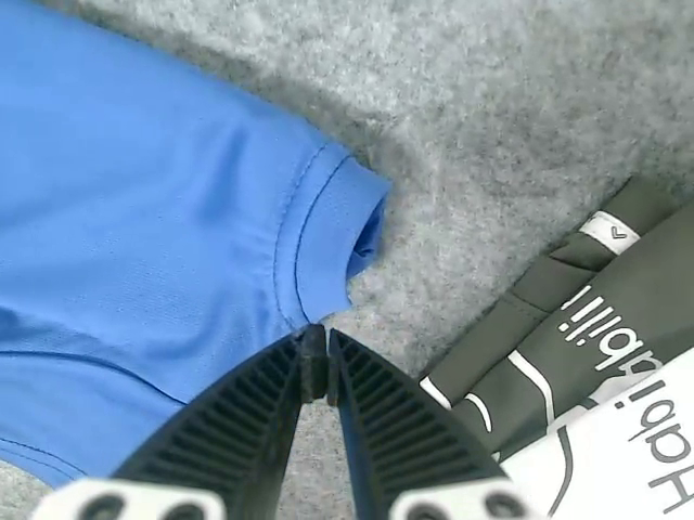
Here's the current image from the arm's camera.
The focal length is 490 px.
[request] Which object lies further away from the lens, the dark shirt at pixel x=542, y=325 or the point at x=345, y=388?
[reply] That would be the dark shirt at pixel x=542, y=325.
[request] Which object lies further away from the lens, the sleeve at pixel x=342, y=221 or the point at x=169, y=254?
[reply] That would be the point at x=169, y=254.
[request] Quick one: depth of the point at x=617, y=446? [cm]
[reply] Around 17.1 cm.
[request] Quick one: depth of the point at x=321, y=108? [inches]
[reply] Roughly 6.9 in.
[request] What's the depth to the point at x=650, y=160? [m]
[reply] I'd estimate 0.179 m.
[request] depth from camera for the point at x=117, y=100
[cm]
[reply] 16.8 cm or so.
